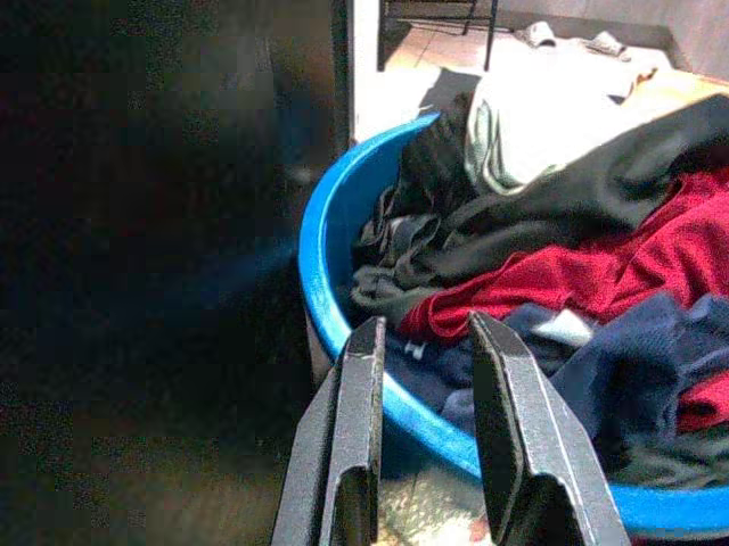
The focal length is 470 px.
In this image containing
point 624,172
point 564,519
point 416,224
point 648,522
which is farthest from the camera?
point 416,224

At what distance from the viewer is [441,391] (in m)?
0.24

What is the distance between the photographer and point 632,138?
258mm

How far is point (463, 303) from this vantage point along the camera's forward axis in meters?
0.23

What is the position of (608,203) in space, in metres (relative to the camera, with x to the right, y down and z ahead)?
(0.130, -0.038, 0.248)

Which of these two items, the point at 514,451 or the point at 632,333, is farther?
the point at 632,333

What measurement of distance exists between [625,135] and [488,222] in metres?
0.09

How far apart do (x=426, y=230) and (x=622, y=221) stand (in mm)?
123

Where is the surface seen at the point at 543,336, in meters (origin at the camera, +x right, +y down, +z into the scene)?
(0.079, 0.028, 0.207)

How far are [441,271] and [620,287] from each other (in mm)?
92

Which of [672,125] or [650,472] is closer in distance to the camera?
[650,472]

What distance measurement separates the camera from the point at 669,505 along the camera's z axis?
6.67 inches

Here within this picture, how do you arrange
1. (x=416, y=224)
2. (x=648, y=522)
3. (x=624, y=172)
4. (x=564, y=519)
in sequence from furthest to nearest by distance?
1. (x=416, y=224)
2. (x=624, y=172)
3. (x=648, y=522)
4. (x=564, y=519)

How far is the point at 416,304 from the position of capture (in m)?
0.25

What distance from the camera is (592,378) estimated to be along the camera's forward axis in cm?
17.5

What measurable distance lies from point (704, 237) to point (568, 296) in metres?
0.08

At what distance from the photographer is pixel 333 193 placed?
0.970 ft

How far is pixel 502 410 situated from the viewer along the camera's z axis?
0.254 ft

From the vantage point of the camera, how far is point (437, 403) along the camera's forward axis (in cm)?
24.0

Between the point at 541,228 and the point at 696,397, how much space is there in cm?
10.9

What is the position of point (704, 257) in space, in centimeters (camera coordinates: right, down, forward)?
(16.7, -0.8, 22.8)

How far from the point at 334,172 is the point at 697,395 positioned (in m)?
0.24

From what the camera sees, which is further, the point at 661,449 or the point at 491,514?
the point at 661,449
